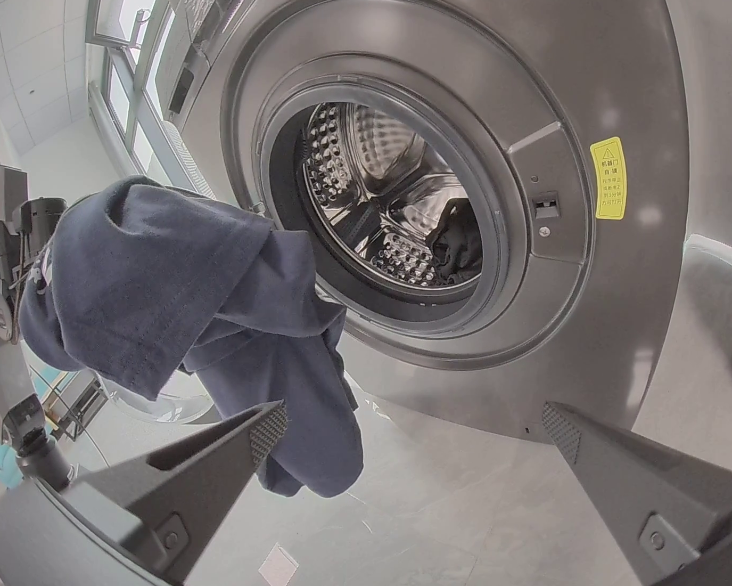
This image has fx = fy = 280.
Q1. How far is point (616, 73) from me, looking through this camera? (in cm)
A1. 7.9 centimeters

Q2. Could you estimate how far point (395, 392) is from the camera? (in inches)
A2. 22.9 inches

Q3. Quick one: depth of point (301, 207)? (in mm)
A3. 405 millimeters

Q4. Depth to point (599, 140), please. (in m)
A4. 0.108 meters

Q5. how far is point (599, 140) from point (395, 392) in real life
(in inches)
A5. 22.2 inches

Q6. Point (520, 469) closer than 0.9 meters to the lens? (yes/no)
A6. yes

